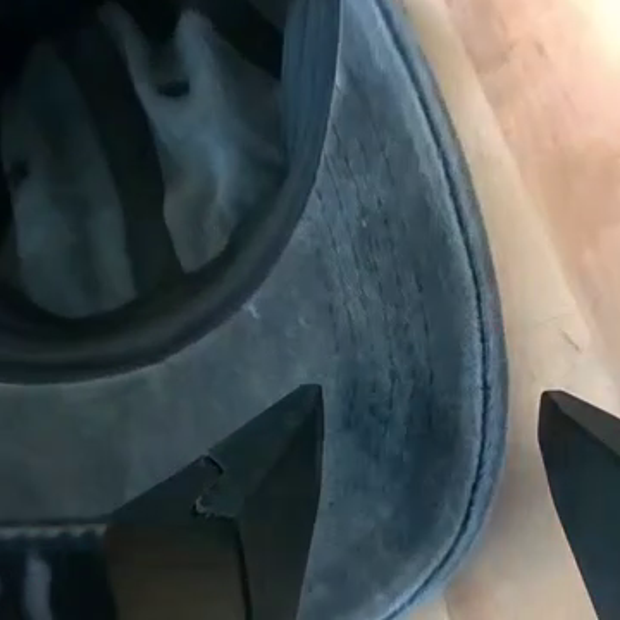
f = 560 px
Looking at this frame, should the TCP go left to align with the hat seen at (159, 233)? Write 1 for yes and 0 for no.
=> 1
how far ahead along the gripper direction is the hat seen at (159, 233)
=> Around 5.7 cm to go.
